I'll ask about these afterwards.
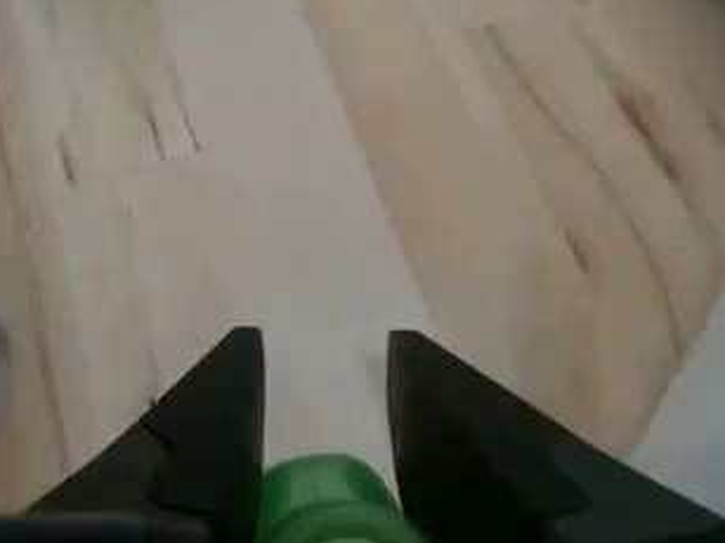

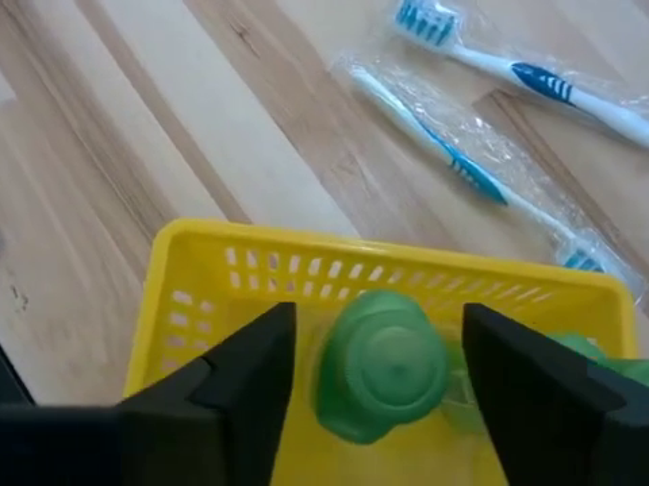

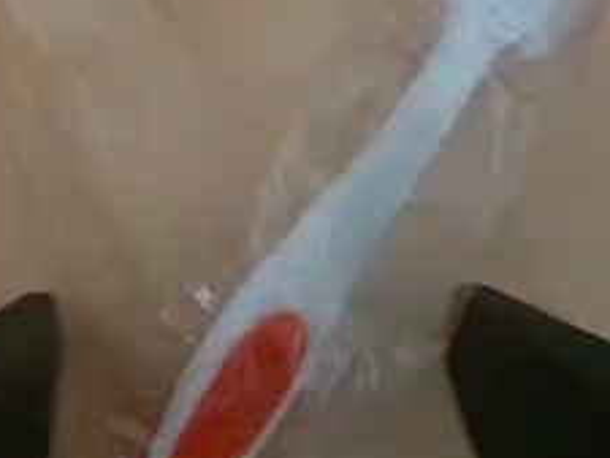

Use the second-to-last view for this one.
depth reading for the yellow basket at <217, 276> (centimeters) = 16.5
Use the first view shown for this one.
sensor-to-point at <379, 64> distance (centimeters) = 23.2
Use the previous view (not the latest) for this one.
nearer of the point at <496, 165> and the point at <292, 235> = point at <292, 235>
